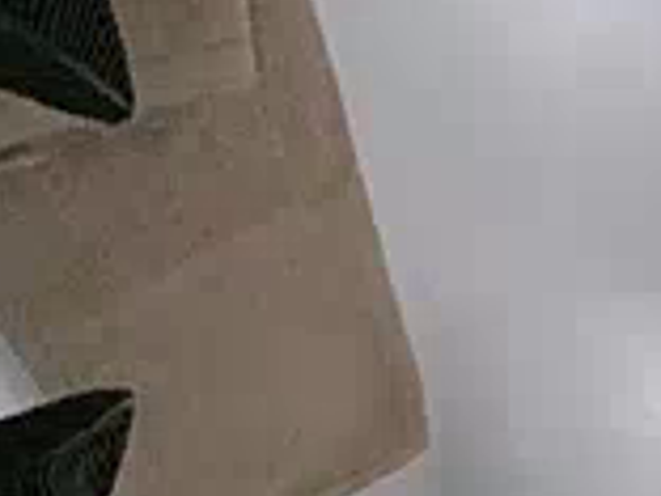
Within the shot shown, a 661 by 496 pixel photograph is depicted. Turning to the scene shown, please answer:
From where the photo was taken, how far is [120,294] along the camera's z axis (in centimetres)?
38.2

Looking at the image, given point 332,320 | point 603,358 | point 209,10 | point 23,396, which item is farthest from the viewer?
point 603,358

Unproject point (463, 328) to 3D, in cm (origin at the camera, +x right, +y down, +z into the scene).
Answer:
(7.8, 4.7, 52.6)

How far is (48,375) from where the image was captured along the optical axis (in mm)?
390

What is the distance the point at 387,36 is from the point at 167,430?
0.666 ft

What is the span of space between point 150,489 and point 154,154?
171 mm

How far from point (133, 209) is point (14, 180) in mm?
44

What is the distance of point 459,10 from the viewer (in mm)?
421

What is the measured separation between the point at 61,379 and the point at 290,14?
0.174 m

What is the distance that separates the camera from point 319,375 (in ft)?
1.530

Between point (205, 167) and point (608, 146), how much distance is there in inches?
10.16

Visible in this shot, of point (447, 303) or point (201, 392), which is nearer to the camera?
point (201, 392)

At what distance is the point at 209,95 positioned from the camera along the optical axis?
1.169 feet

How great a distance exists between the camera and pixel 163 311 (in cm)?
39.6

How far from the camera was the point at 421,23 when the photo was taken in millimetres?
413

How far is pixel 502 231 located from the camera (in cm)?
50.5

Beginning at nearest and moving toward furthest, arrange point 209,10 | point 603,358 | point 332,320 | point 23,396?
point 209,10 < point 23,396 < point 332,320 < point 603,358

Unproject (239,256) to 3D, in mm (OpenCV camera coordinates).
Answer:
(-37, 4, 404)

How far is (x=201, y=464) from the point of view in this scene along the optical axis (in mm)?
451

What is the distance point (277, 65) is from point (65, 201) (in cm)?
9.6

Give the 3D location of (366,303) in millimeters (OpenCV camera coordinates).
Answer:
(19, 27, 458)

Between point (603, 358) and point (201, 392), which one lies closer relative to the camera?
point (201, 392)
